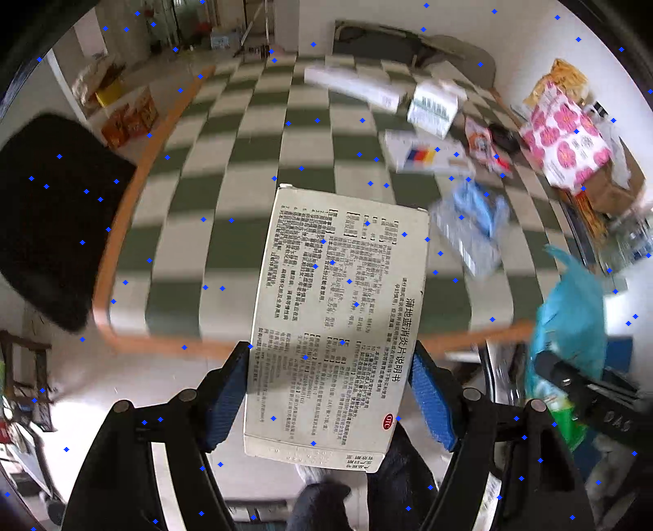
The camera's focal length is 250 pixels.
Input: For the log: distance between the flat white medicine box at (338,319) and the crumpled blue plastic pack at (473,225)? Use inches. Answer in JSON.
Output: {"answer_in": 11.7}
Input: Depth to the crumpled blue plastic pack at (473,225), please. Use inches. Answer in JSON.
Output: {"answer_in": 12.1}
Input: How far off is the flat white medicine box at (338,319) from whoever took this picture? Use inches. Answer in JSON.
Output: {"answer_in": 4.1}
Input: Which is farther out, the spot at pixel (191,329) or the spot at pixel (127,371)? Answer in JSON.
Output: {"answer": "spot at pixel (127,371)"}
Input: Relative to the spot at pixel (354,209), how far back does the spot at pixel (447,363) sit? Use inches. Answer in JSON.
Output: {"answer_in": 29.6}
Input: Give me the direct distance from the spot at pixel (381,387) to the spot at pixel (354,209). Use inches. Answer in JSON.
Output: {"answer_in": 3.2}
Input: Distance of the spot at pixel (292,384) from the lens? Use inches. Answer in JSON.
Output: {"answer_in": 4.0}
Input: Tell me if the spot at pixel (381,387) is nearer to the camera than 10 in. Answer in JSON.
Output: {"answer": true}
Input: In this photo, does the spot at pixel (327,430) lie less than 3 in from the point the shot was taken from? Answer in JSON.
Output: {"answer": false}
